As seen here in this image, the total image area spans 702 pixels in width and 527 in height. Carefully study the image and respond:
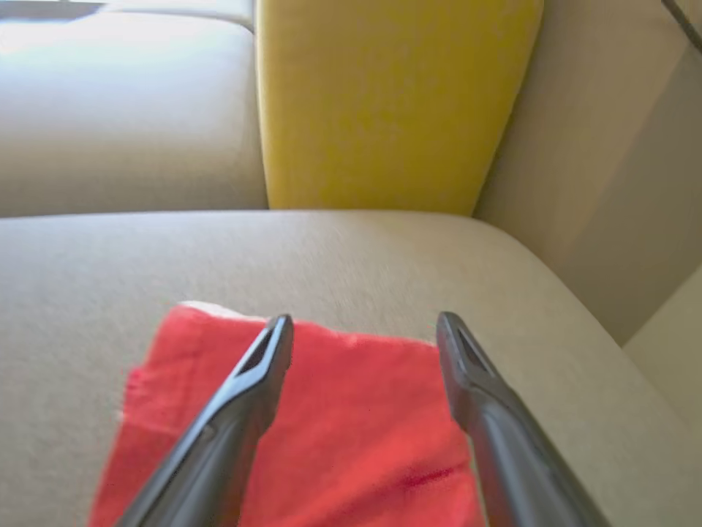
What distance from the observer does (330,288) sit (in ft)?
0.996

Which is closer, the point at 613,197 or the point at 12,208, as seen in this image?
the point at 613,197

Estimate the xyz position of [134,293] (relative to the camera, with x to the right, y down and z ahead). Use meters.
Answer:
(-0.159, 0.023, 0.266)

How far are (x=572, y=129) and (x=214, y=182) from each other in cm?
44.6

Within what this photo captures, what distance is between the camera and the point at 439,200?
49.9cm

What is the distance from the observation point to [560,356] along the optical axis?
0.268m

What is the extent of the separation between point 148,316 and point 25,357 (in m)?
0.069

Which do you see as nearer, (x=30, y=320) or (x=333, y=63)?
(x=30, y=320)

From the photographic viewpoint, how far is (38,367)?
0.204 m

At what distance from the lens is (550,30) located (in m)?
0.415

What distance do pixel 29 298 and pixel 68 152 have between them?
0.324 meters

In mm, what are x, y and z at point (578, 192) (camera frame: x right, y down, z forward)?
(246, -77, 391)

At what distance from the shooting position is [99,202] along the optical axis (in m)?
0.456

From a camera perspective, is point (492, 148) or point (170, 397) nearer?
point (170, 397)

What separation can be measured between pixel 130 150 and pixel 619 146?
581 mm

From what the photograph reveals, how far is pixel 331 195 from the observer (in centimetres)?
48.1

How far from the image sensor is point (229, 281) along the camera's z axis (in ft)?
0.961
